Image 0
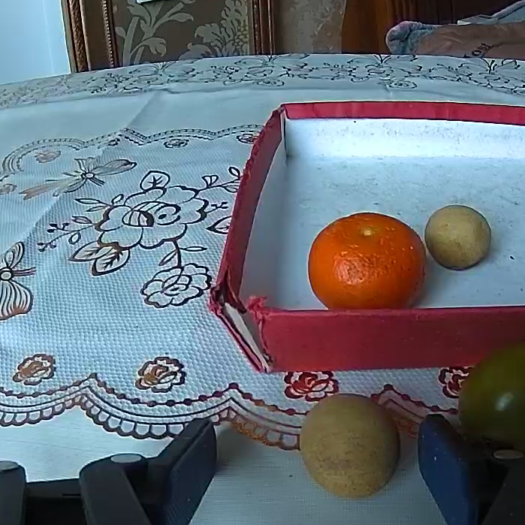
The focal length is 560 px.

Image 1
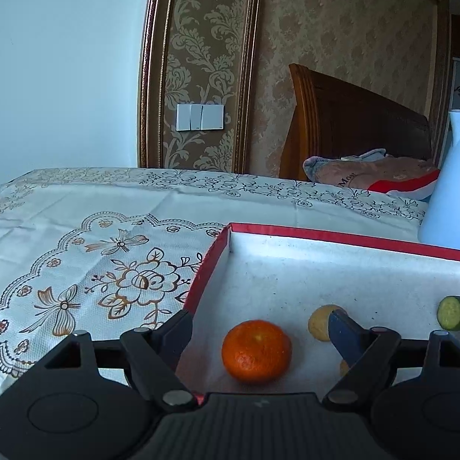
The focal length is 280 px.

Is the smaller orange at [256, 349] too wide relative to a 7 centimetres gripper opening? no
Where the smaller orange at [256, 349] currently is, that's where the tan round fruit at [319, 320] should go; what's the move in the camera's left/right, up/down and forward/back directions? left 4.5 centimetres, down 0.6 centimetres, back 4.0 centimetres
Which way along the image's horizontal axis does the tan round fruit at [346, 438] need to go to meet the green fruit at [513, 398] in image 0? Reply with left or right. right
